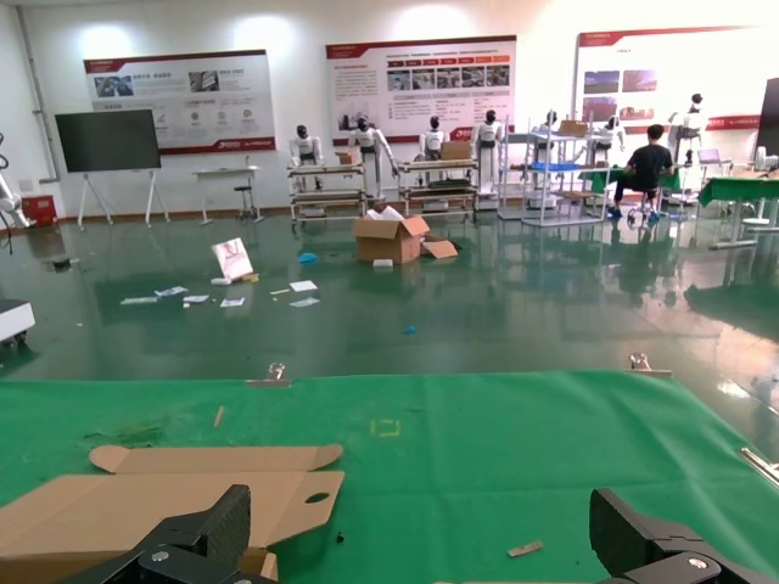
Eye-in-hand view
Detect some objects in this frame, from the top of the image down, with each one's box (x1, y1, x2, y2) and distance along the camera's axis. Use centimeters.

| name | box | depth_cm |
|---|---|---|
| red and white poster | [575, 27, 779, 133] | 654.4 |
| red and white poster | [326, 35, 516, 145] | 694.5 |
| red and white poster | [84, 50, 275, 155] | 684.2 |
| white humanoid robot | [668, 94, 708, 164] | 623.0 |
| black display screen | [56, 109, 161, 173] | 671.4 |
| white humanoid robot | [471, 109, 504, 196] | 659.2 |
| white humanoid robot | [419, 116, 450, 182] | 657.2 |
| white humanoid robot | [348, 117, 398, 200] | 675.6 |
| white humanoid robot | [290, 125, 324, 191] | 684.0 |
| black stool | [234, 184, 258, 220] | 728.1 |
| red box | [22, 196, 57, 226] | 660.2 |
| open brown cardboard box | [353, 215, 430, 264] | 420.6 |
| open brown cardboard box | [0, 444, 344, 584] | 43.3 |

